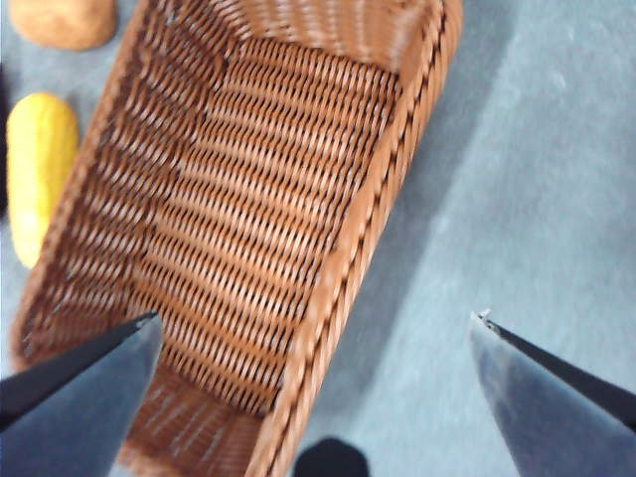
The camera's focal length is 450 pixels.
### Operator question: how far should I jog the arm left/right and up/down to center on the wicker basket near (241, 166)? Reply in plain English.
In the wrist camera view, aligning the jaws with the wicker basket near (241, 166) takes a move of 5.5 cm to the left and 0.9 cm up.

